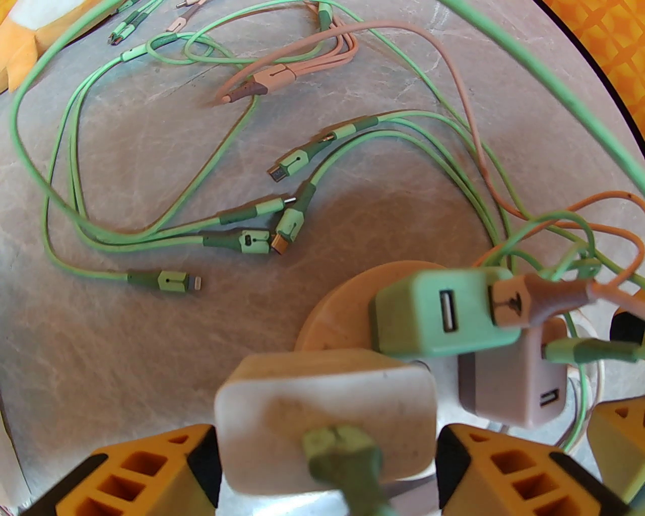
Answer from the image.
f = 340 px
measured depth of the spot at (x=482, y=52): 216 mm
the spot at (x=511, y=464) range from camera: 65 mm
range the spot at (x=511, y=464) to the spot at (x=482, y=52): 296 mm
point-to-point distance the spot at (x=277, y=119)–the spot at (x=71, y=330): 163 mm
distance between the spot at (x=453, y=317) and the spot at (x=54, y=177): 220 mm
